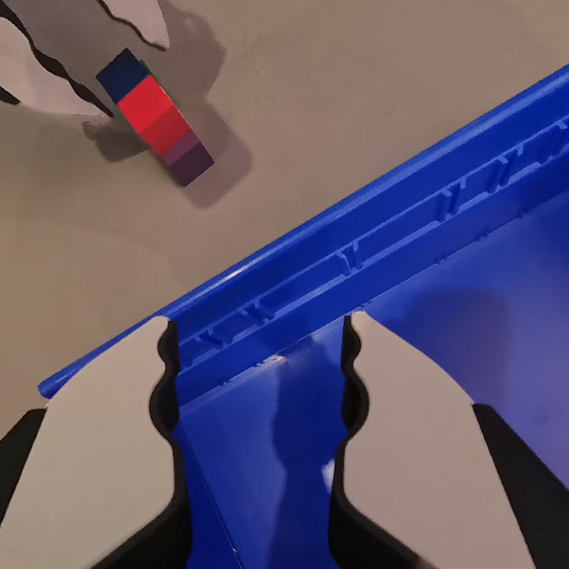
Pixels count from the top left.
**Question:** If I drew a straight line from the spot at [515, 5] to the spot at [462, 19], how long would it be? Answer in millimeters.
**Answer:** 28 mm.

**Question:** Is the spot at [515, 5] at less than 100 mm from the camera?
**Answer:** No.

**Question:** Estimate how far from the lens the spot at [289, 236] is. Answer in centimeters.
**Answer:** 16.7 cm.

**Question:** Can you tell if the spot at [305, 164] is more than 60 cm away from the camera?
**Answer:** No.

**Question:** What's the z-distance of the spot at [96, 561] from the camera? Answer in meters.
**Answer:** 0.058 m.

